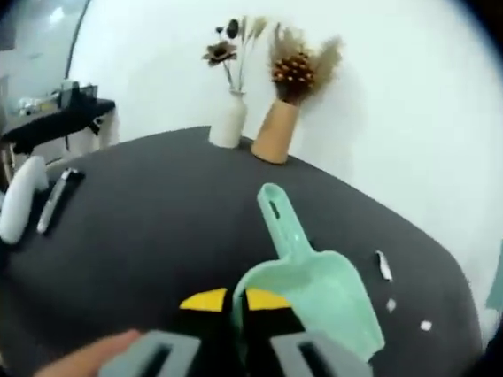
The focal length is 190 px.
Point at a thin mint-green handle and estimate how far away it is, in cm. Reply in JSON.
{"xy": [290, 238], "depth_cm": 15.3}
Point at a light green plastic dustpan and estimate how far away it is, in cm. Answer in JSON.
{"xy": [321, 284], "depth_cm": 12.8}
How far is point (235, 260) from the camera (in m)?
0.164
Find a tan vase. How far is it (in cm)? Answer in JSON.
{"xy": [272, 144], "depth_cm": 38.4}
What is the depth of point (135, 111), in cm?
71.1
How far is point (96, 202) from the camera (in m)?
0.167
